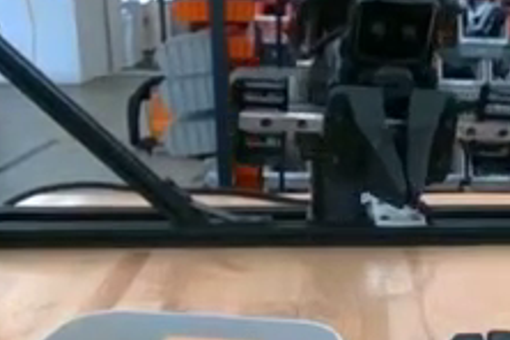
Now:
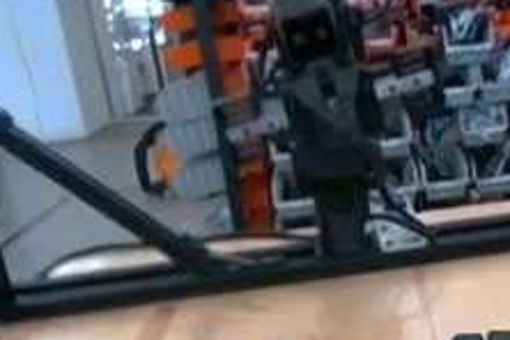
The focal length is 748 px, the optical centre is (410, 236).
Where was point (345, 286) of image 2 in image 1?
[333, 256]
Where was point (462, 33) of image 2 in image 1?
[478, 25]
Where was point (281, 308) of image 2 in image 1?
[262, 271]
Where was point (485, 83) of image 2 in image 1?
[495, 79]
